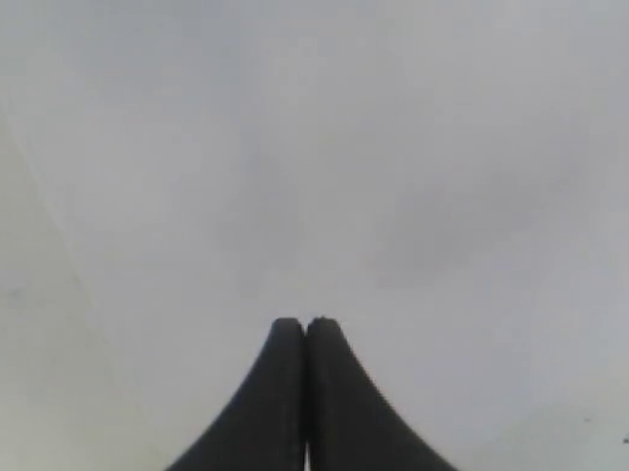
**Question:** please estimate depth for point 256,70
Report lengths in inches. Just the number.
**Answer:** 5.0

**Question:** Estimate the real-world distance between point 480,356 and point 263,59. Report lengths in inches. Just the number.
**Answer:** 4.0

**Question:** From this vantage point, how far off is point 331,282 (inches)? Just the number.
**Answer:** 5.8

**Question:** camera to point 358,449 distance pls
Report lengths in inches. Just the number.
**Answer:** 2.9

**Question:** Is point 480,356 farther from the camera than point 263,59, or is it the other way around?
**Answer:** point 480,356

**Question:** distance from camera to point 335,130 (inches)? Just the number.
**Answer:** 5.5

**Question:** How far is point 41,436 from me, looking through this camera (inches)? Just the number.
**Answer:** 5.0

